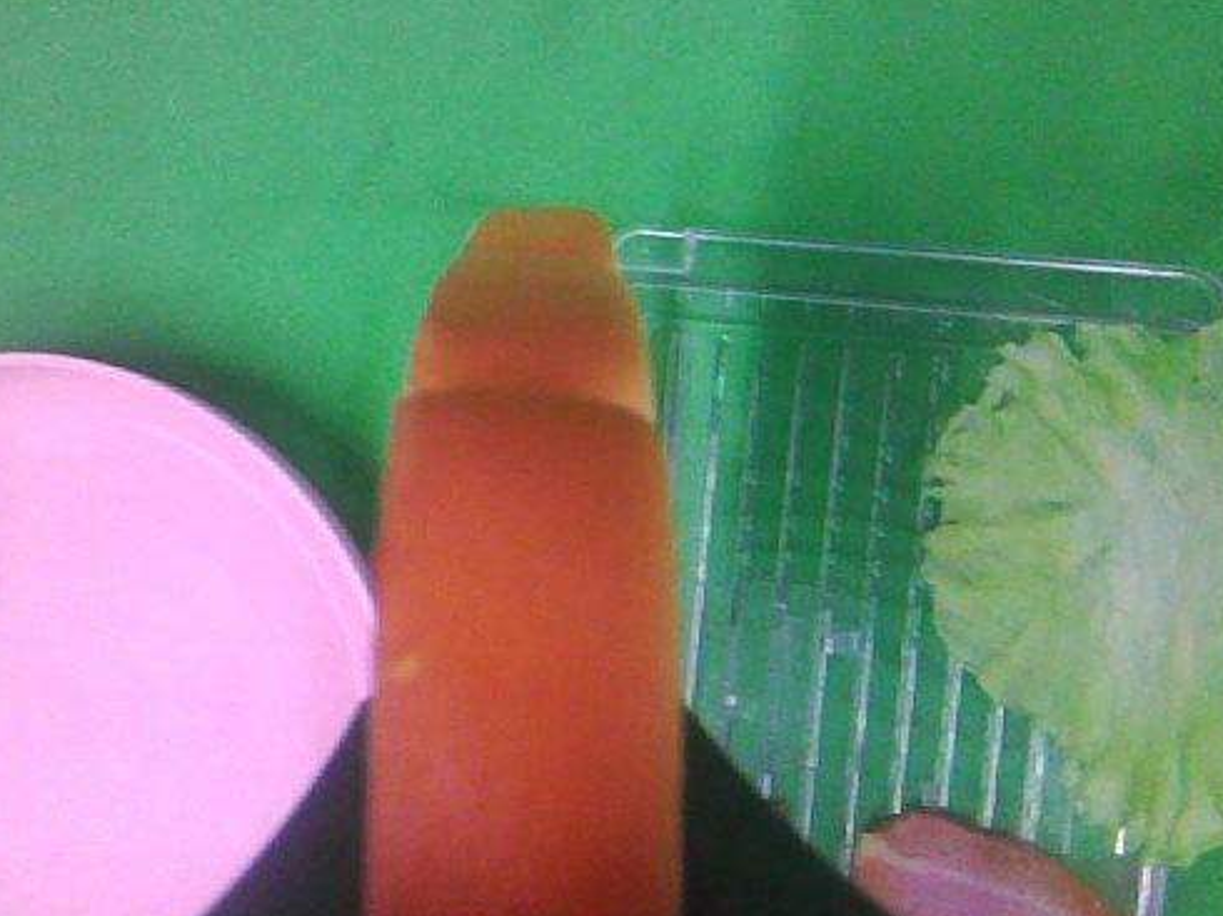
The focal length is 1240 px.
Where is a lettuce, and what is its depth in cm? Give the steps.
Position in the image: (1106, 542)
Opposite edges: (1105, 328), (1105, 824)
Span in the image = 824 - 328 = 496 px
Real span: about 11.0 cm
Distance = focal length * real span / span in the image = 1240 * 11.0 / 496 = 27.5 cm
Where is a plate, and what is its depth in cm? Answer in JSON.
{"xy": [43, 637], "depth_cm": 36.5}
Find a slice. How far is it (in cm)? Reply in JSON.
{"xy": [984, 897], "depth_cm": 31.3}
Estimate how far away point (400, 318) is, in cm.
34.4
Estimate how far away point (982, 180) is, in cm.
31.1
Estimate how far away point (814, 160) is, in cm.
31.9
